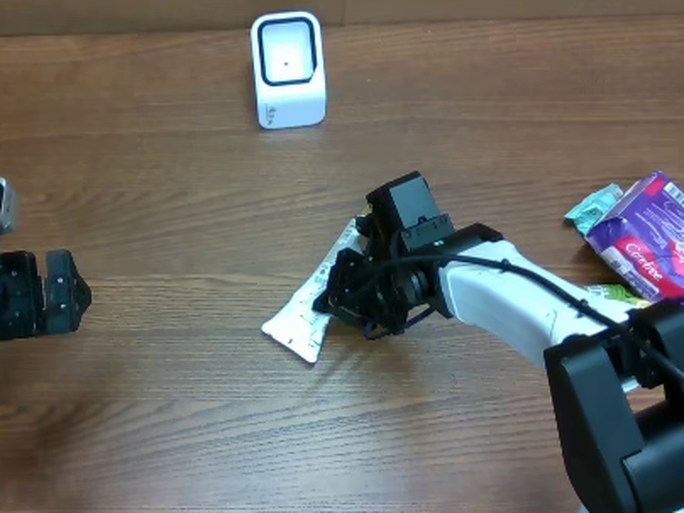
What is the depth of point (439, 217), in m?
0.736
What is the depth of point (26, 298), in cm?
59.6
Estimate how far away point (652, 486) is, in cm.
46.7
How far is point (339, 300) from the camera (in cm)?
81.4
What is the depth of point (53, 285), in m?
0.614
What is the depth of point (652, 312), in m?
0.488
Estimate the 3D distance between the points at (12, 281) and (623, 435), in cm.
44.1
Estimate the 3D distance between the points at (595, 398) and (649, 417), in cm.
5.3
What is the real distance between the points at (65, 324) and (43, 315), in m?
0.018
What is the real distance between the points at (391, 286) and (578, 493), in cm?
30.9
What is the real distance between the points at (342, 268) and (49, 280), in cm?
33.5
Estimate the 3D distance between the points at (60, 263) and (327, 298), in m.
0.312
